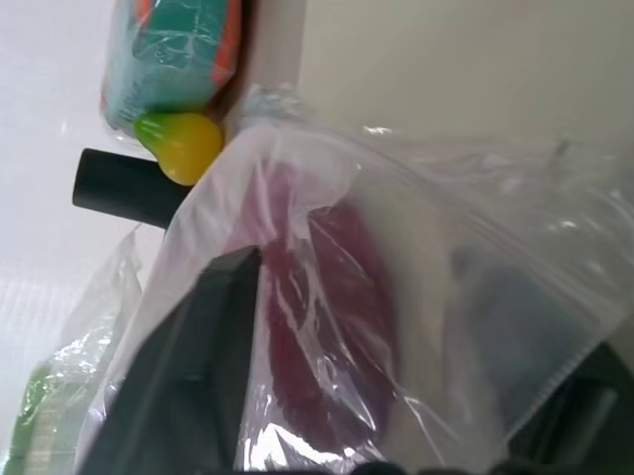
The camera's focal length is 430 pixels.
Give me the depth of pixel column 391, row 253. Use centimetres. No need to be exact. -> About 13 cm from the camera.
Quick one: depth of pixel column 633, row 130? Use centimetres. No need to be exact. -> Roughly 9 cm.
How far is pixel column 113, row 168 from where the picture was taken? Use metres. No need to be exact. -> 0.34 m, roughly.
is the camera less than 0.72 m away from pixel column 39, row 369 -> Yep.
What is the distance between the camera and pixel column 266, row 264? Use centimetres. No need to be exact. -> Depth: 13 cm.
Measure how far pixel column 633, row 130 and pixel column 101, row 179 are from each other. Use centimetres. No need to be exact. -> roughly 34 cm
